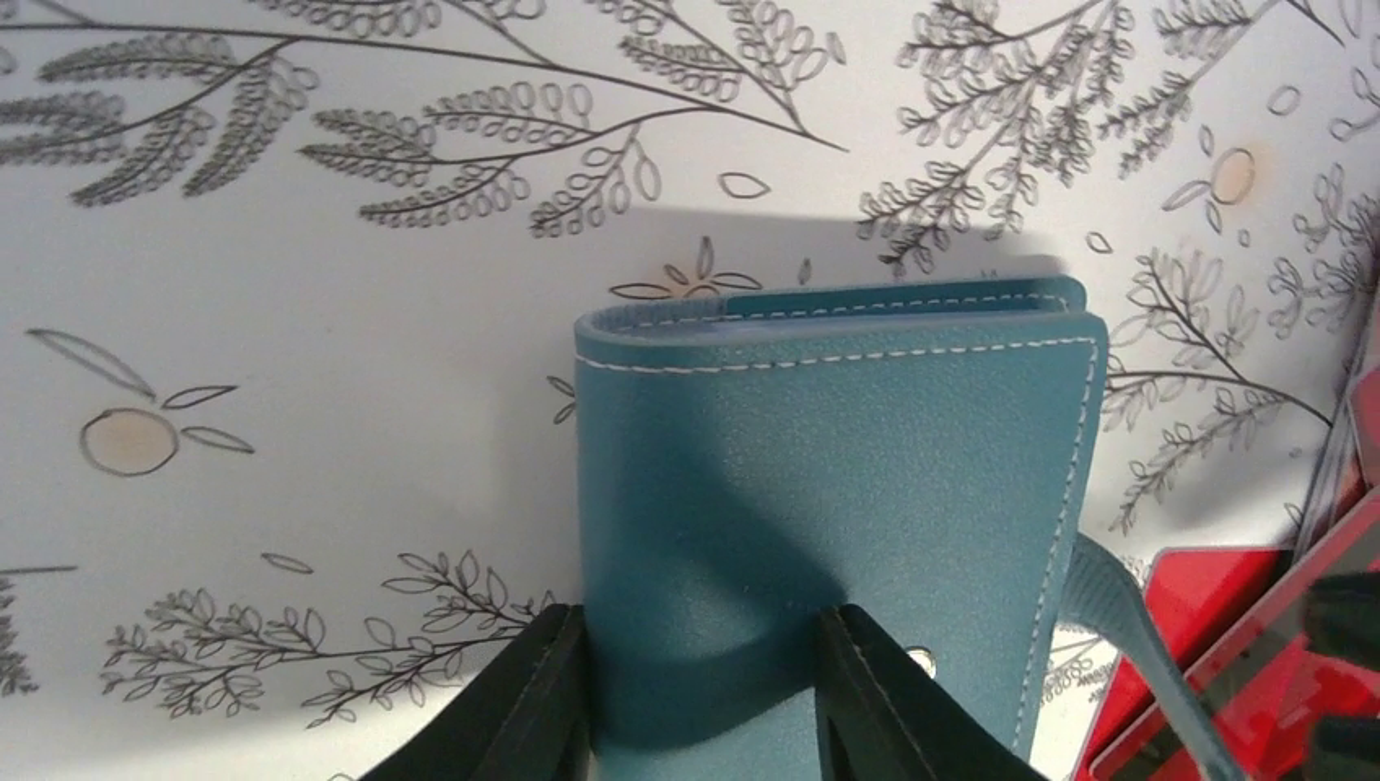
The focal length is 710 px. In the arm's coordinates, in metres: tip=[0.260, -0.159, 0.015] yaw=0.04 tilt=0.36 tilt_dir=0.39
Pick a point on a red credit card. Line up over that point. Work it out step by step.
Red credit card: pixel (1266, 687)
Going straight down, the gripper lands at: (706, 643)
Gap right in the picture ≈ 0.117 m
Gap up in the picture ≈ -0.041 m
Picture right, in the arm's axes = (cos(yaw), sin(yaw)) = (cos(0.04), sin(0.04)) = (0.999, 0.040)
Picture up, in the arm's axes = (-sin(yaw), cos(yaw)) = (-0.040, 0.999)
Move = gap right × picture right + gap up × picture up = 0.117 × (0.999, 0.040) + (-0.041) × (-0.040, 0.999) = (0.119, -0.036) m
Goal = tip + move = (0.260, -0.159) + (0.119, -0.036) = (0.379, -0.195) m
Length of the move = √(0.119² + (-0.036)²) = 0.124 m
Lined up already (within 0.02 m)? 0.124 ≥ 0.02, so no
